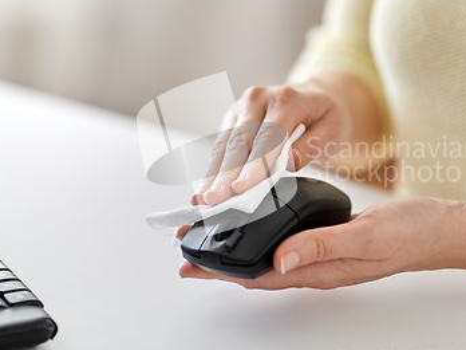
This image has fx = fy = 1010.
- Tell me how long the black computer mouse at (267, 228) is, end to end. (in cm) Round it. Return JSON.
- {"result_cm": 10}
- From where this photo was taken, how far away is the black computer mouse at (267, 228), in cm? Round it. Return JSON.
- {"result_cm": 60}
